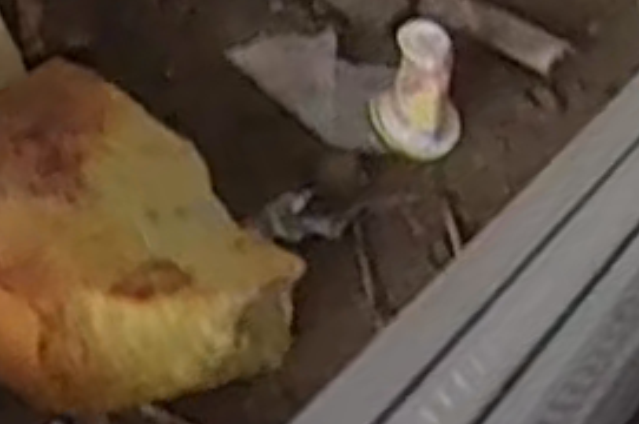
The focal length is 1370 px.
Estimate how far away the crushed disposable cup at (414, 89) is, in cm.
101.9
